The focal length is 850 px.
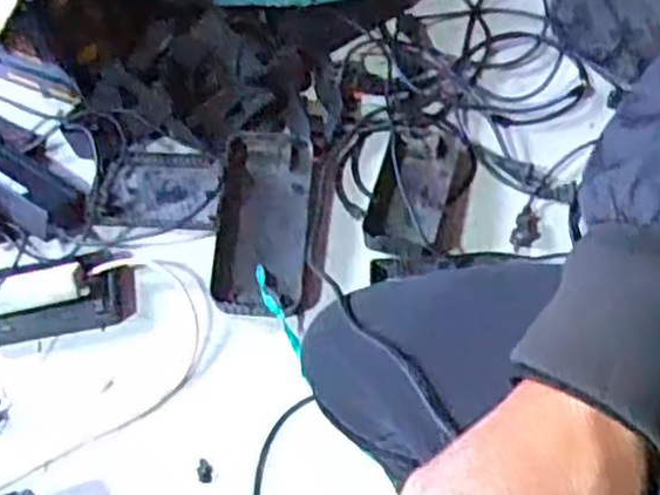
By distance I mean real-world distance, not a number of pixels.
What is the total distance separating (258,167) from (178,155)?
0.09 m

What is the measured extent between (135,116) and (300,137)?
0.19 meters

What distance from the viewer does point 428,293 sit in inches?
26.06

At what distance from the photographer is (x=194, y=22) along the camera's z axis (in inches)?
39.22

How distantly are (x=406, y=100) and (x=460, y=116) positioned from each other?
0.07 meters

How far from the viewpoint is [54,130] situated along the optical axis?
1.01 m

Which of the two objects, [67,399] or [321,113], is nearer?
[67,399]

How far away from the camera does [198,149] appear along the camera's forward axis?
1.00 m

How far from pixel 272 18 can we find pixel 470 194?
0.32 m

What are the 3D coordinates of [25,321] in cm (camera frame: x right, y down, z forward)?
(-32.6, 8.0, 91.9)

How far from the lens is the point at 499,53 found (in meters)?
1.04

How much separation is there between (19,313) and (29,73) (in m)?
0.32

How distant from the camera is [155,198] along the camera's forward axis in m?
1.00

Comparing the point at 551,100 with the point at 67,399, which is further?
the point at 551,100

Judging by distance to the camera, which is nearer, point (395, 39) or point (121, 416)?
point (121, 416)

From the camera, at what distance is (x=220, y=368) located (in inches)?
35.51

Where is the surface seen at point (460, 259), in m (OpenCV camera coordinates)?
(0.141, 0.013, 0.917)

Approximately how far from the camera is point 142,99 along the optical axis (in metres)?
0.99

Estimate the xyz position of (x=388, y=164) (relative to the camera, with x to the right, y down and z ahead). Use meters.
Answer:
(0.069, -0.097, 0.999)

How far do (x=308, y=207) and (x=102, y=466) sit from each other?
36.6 cm

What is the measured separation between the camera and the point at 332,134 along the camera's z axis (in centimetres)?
101.3
